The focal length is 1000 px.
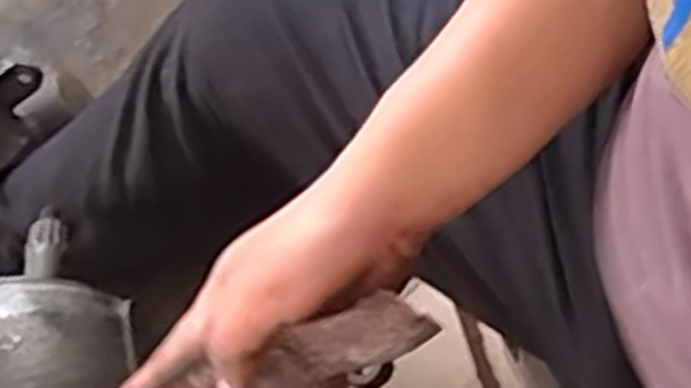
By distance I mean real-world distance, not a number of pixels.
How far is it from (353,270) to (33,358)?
22.7 cm

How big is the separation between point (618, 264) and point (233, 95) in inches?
14.33

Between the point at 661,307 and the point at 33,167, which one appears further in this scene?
the point at 33,167

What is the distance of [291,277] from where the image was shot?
46.4 cm

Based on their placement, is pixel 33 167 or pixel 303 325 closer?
pixel 303 325

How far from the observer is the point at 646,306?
1.487ft

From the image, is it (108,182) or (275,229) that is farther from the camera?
(108,182)

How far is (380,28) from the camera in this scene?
2.351ft

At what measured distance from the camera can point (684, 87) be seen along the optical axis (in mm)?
363

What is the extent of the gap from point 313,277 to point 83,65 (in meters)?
0.773

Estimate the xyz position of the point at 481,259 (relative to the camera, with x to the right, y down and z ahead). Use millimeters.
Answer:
(93, 45, 688)

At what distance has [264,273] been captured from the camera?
46.2cm

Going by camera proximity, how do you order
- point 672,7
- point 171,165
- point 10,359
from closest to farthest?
point 672,7 < point 10,359 < point 171,165

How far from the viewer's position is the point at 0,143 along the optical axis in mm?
938

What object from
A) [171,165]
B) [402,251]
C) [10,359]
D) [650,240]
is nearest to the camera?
[650,240]

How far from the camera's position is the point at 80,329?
1.997 feet

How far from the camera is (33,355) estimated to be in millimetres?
595

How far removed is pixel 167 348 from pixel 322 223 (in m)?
0.103

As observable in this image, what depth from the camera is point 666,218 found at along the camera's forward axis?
1.402 feet

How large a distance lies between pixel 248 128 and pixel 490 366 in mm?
343

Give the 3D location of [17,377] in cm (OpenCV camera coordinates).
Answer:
(-18.8, 10.6, 58.5)

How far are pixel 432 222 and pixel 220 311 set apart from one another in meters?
0.113

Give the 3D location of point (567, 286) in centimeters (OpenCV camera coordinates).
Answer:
(13.5, 5.7, 60.5)
